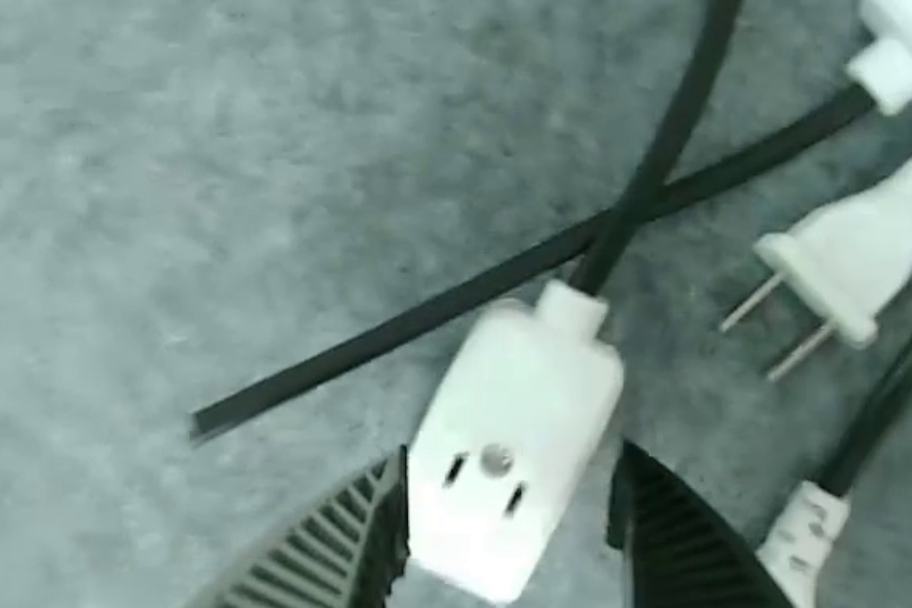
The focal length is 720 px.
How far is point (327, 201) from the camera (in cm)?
16.3
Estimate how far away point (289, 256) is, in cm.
16.5
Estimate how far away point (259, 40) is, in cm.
15.9
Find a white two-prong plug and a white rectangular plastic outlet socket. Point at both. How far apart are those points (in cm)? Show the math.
White two-prong plug: pixel (855, 260), depth ≈ 14.6 cm
White rectangular plastic outlet socket: pixel (522, 404), depth ≈ 14.1 cm
Offset across the image ≈ 7.2 cm
Depth offset = 14.6 − 14.1 = 0.5 cm
Total distance = √(offset across the image² + depth offset²) = √(7.2² + 0.5²) = 7.2 cm
